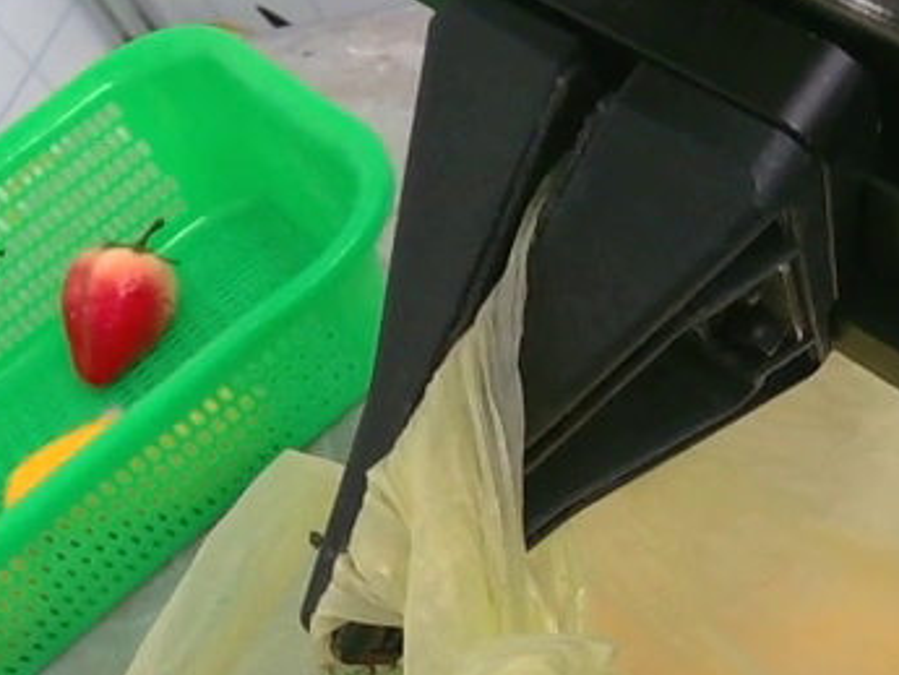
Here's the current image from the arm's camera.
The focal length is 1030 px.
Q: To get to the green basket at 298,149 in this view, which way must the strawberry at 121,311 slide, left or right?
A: Right
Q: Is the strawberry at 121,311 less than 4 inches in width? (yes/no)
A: Yes
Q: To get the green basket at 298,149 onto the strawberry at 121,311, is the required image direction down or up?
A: Down
